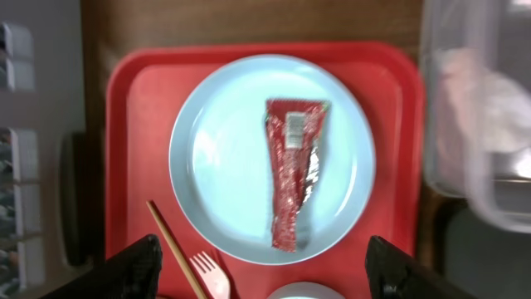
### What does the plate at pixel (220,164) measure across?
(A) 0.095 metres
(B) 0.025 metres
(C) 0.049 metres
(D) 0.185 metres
(D)

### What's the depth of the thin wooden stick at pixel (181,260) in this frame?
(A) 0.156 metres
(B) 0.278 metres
(B)

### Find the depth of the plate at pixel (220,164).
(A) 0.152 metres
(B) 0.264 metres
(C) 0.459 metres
(B)

